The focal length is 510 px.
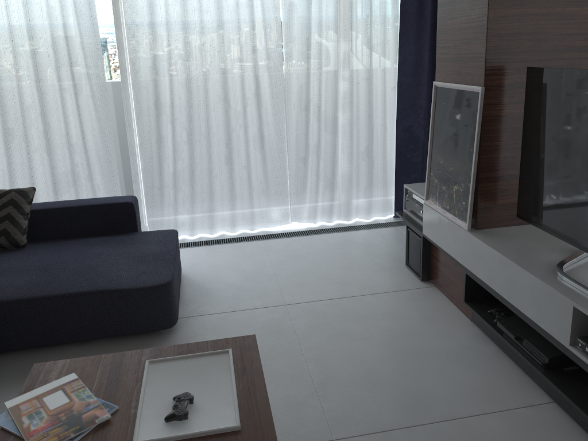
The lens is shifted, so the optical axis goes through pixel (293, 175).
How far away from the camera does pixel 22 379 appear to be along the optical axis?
7.54 ft

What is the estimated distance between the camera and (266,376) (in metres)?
2.25

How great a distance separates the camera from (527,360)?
2083 millimetres

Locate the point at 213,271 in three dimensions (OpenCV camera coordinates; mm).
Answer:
(-535, 637, 3362)

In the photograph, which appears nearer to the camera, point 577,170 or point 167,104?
point 577,170

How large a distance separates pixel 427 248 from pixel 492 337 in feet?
2.34

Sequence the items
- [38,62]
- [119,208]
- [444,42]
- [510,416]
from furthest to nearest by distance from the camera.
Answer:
[38,62]
[119,208]
[444,42]
[510,416]

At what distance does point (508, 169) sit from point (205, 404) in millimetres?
1754

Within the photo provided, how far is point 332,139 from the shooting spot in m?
4.01

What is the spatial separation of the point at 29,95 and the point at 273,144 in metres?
1.79

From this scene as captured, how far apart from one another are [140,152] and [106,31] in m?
0.91

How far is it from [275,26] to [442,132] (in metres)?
1.62

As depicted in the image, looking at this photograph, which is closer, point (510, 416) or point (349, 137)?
point (510, 416)

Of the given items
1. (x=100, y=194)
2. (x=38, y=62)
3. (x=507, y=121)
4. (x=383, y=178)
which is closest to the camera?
(x=507, y=121)

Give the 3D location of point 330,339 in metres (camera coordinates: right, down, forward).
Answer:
(0.18, 0.82, 2.52)

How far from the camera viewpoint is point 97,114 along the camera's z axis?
12.1 feet

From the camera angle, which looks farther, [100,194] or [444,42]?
[100,194]

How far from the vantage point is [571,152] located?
203 centimetres

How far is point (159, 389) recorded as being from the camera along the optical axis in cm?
165

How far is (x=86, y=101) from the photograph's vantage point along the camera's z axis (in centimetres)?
370

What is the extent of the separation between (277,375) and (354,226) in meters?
1.99

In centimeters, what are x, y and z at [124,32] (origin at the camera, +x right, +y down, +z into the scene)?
(-123, -104, 369)

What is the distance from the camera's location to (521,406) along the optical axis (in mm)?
2004
